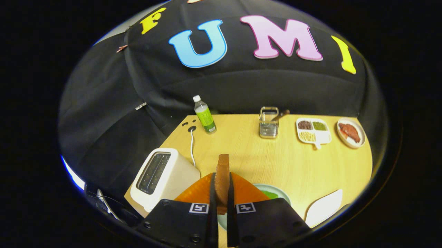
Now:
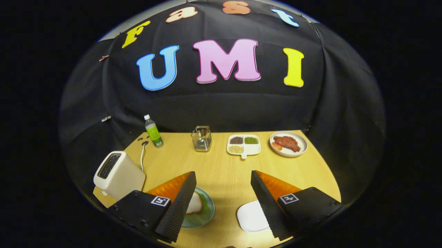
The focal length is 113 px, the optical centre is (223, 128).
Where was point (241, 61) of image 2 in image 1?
[301, 40]
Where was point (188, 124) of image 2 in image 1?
[245, 104]
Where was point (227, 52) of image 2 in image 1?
[283, 29]
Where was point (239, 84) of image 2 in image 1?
[302, 62]
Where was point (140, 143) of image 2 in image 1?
[185, 128]
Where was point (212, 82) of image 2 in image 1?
[273, 58]
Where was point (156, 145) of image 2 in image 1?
[208, 131]
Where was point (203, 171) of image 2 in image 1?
[274, 164]
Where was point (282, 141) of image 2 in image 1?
[348, 130]
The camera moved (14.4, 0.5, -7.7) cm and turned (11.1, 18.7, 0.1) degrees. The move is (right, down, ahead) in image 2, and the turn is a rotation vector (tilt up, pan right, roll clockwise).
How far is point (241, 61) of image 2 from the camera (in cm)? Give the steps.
Match in image 1: (301, 40)
Lens distortion: too large to triangulate
Depth by eye ≈ 49.8 cm
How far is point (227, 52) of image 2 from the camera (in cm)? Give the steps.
Match in image 1: (283, 29)
Lens distortion: too large to triangulate
Depth by eye ≈ 47.1 cm
